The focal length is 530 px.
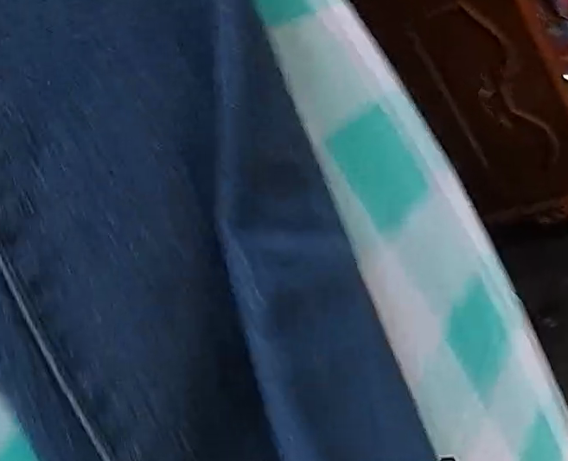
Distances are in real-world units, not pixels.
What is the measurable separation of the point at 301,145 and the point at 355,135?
2.01 inches

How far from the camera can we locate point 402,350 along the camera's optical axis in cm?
24.3

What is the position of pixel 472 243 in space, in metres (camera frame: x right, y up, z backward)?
(0.115, -0.006, -0.316)

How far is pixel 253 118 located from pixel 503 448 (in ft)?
0.787

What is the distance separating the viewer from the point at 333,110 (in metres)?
0.259

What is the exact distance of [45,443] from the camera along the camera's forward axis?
0.122 meters

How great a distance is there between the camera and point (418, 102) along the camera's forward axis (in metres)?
0.877

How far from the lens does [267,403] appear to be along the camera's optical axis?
6.63 inches

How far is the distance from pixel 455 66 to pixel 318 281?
2.403 ft

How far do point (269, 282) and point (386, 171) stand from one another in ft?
0.381

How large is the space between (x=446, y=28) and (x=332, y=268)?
718 mm

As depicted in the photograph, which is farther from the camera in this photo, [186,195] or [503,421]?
[503,421]

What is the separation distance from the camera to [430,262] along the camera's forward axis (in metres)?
0.278

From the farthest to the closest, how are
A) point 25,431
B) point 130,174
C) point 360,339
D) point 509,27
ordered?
point 509,27 → point 360,339 → point 130,174 → point 25,431

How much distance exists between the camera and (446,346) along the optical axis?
268 mm

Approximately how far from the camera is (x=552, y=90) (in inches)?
30.42

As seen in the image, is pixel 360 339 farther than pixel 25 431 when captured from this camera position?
Yes

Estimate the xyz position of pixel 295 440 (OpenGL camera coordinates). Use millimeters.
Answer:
(3, -69, -166)

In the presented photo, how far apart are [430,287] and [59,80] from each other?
204 millimetres

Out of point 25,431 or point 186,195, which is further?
point 186,195

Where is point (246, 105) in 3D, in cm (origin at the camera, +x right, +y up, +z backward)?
(-1.5, 5.0, -20.9)

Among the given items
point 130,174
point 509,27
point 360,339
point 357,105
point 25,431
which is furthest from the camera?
point 509,27

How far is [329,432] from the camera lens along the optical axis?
0.579 feet
